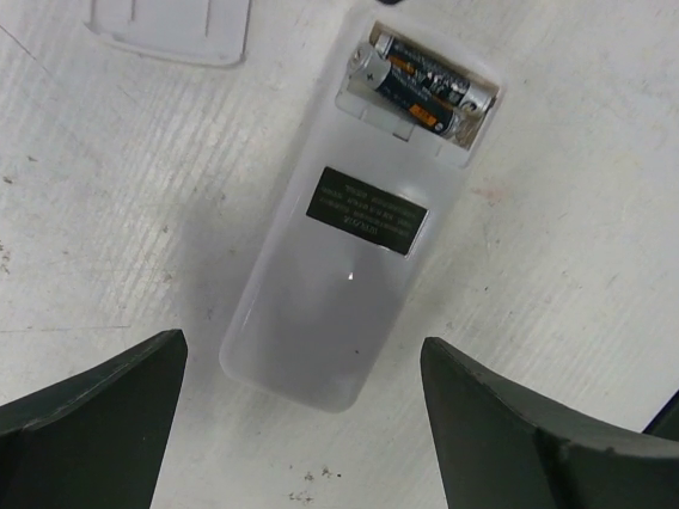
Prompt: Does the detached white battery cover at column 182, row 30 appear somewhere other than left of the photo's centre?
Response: no

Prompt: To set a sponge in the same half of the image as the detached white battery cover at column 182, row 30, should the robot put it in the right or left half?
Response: left

